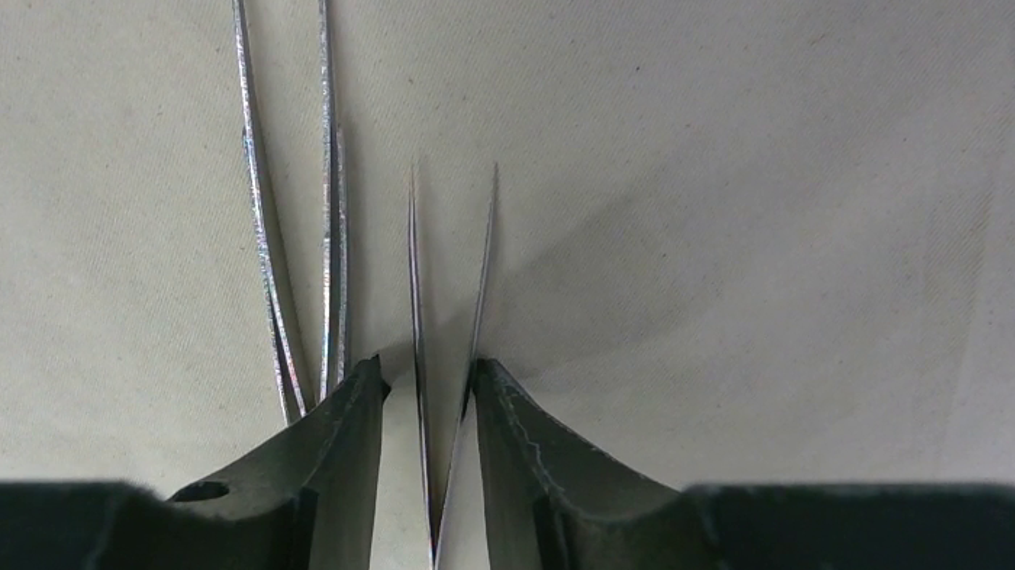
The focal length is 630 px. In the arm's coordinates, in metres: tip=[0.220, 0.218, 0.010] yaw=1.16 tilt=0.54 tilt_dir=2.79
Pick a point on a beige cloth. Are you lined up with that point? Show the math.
Beige cloth: pixel (760, 118)
Going straight down, the gripper lands at: (428, 371)
Gap right in the image ~ 0.067 m
Gap up in the image ~ 0.059 m
Image right, in the arm's axes = (cos(yaw), sin(yaw)) = (cos(1.16), sin(1.16)) = (0.399, 0.917)
Image up, in the arm's axes = (-sin(yaw), cos(yaw)) = (-0.917, 0.399)
Move = gap right * image right + gap up * image up = 0.067 * (0.399, 0.917) + 0.059 * (-0.917, 0.399) = (-0.027, 0.085) m
New position = tip + move = (0.220, 0.218) + (-0.027, 0.085) = (0.193, 0.303) m
Length of the move = sqrt((-0.027)**2 + 0.085**2) = 0.089 m
Lined up (within 0.02 m)? 0.089 >= 0.02, so no
